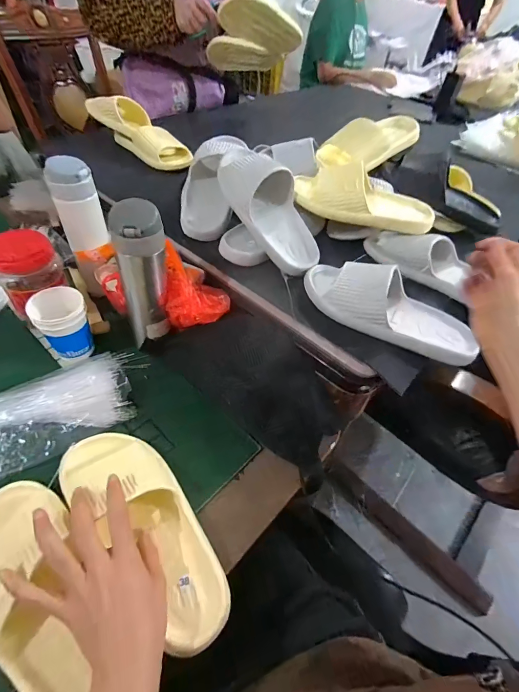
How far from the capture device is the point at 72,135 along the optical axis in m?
1.518

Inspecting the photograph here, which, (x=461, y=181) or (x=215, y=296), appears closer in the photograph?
(x=215, y=296)

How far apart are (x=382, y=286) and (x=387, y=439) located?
940 millimetres

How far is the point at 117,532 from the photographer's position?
0.321 metres

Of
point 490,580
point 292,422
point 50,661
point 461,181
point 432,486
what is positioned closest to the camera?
point 50,661

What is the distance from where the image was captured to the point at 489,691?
0.230m

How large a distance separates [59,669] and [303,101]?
1.842 meters

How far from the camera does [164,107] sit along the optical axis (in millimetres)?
1048

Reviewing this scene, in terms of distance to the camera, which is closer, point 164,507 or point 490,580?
point 164,507

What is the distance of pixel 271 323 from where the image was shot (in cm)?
51.0

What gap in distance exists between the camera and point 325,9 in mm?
1677

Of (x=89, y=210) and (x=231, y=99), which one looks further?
(x=231, y=99)

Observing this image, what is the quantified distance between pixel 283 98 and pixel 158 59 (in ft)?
2.382

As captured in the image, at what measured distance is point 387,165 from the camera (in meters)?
0.679

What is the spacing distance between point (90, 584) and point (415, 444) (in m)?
0.813

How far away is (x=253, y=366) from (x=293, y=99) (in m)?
1.488

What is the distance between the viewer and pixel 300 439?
46.3 centimetres

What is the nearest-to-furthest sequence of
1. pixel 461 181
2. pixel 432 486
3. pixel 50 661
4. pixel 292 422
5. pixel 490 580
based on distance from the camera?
pixel 50 661, pixel 292 422, pixel 461 181, pixel 490 580, pixel 432 486

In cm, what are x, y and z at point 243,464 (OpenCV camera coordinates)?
(-2.1, 15.8, 44.9)

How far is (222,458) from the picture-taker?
0.461m

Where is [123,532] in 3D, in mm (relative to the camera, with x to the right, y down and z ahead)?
(-129, 176, 320)

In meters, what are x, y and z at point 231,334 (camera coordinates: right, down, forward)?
(-0.044, -0.018, 0.519)

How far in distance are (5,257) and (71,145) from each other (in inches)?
54.43
